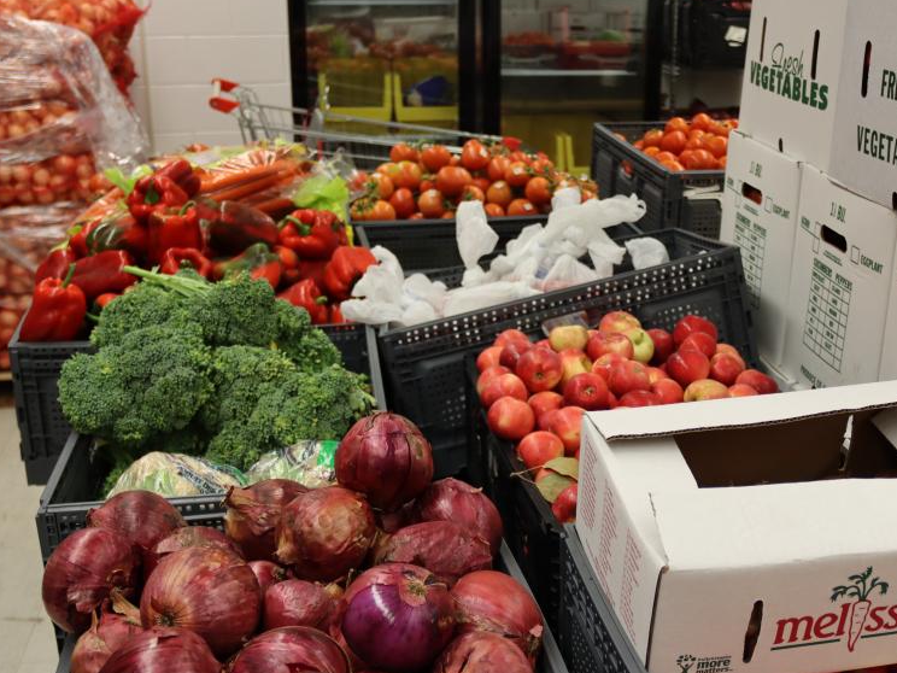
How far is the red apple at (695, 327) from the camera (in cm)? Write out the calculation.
Endpoints: (671, 333), (717, 330)
True span ≈ 9.2 cm
Apparent span = √((717 - 671)² + (333 - 330)²) = 46 px
Focal length ≈ 1000 px
Depth = focal length · true span / apparent span = 1000 · 9.2 / 46 = 200.0 cm
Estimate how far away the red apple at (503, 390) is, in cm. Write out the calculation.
Endpoints: (479, 396), (526, 387)
True span ≈ 8.4 cm
Apparent span = √((526 - 479)² + (396 - 387)²) = 48 px
Depth = focal length · true span / apparent span = 1000 · 8.4 / 48 = 175.0 cm
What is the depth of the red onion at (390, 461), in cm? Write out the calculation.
Endpoints: (384, 411), (384, 511)
True span ≈ 13.5 cm
Apparent span = 511 - 411 = 100 px
Depth = focal length · true span / apparent span = 1000 · 13.5 / 100 = 135.0 cm
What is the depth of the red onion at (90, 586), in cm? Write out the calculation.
Endpoints: (46, 611), (134, 548)
True span ≈ 13.0 cm
Apparent span = √((134 - 46)² + (611 - 548)²) = 108 px
Depth = focal length · true span / apparent span = 1000 · 13.0 / 108 = 120.4 cm
